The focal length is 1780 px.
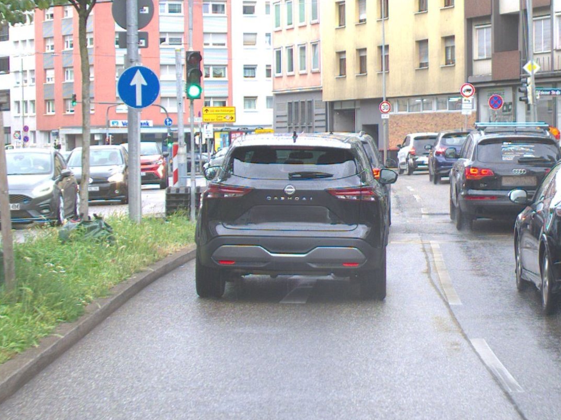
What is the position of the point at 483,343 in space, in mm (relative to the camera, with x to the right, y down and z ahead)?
(1559, 1020, 13647)

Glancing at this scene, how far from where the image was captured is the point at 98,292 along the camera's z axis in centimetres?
1536

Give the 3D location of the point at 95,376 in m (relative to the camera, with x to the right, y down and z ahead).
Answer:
(-1.19, 1.07, 11.59)

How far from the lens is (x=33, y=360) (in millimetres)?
11453

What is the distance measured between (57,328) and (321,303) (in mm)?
4309

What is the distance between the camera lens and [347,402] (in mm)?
10481

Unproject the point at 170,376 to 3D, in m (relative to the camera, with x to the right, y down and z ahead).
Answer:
(-0.70, 1.06, 11.45)

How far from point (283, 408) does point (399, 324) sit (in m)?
4.96

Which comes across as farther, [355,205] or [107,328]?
[355,205]

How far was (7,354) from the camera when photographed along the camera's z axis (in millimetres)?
11211

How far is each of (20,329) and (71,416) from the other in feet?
7.35

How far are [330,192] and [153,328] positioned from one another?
2.45 m

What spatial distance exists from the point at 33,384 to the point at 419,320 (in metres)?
5.36

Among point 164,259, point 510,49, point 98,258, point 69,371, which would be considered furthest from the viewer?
point 510,49

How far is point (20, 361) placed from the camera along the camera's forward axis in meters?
11.2

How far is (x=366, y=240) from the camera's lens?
1619 cm

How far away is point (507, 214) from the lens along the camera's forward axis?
2861cm

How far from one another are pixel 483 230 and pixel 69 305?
16.1 metres

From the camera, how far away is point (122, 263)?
18197 mm

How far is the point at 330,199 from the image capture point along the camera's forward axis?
16177mm

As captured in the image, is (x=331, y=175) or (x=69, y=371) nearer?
(x=69, y=371)

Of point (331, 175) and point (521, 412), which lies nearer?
point (521, 412)

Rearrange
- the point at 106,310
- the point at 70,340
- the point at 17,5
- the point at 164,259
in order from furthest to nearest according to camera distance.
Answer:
the point at 164,259 > the point at 106,310 > the point at 17,5 > the point at 70,340
